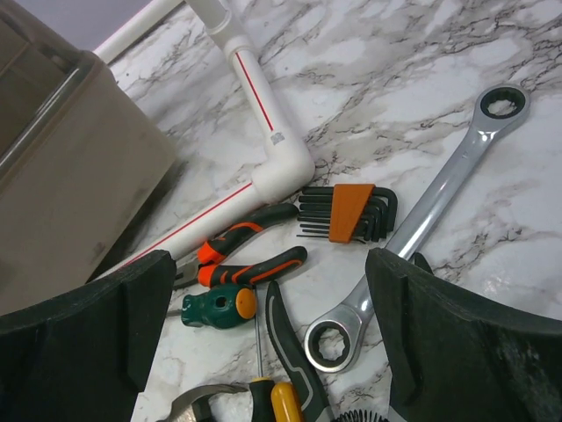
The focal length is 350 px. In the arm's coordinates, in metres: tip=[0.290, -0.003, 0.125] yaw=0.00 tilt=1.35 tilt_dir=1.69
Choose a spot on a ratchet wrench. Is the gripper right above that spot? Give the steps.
Ratchet wrench: pixel (421, 224)
Spot straight below the gripper: (346, 303)
Error right in the image: about 0.057 m
Error up in the image: about 0.047 m
Image right, in the arm's axes = (cos(yaw), sin(yaw)) = (cos(0.00), sin(0.00)) = (1.000, 0.000)
Image up, in the arm's axes = (-sin(yaw), cos(yaw)) = (0.000, 1.000)
Move = error right * image right + error up * image up = 0.057 * (1.000, 0.000) + 0.047 * (0.000, 1.000) = (0.057, 0.047) m
Target = tip + move = (0.290, -0.003) + (0.057, 0.047) = (0.347, 0.044) m
Length of the move = sqrt(0.057^2 + 0.047^2) = 0.074 m
Lined up (within 0.02 m)? 0.074 >= 0.02, so no
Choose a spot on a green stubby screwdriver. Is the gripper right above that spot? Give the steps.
Green stubby screwdriver: pixel (215, 303)
Spot straight below the gripper: (346, 303)
Error right in the image: about -0.088 m
Error up in the image: about 0.003 m
Image right, in the arm's axes = (cos(yaw), sin(yaw)) = (cos(0.00), sin(0.00)) = (1.000, 0.000)
Image up, in the arm's axes = (-sin(yaw), cos(yaw)) = (0.000, 1.000)
Move = error right * image right + error up * image up = -0.088 * (1.000, 0.000) + 0.003 * (0.000, 1.000) = (-0.088, 0.003) m
Target = tip + move = (0.290, -0.003) + (-0.088, 0.003) = (0.202, 0.000) m
Length of the move = sqrt((-0.088)^2 + 0.003^2) = 0.088 m
Lined up (within 0.02 m)? 0.088 >= 0.02, so no
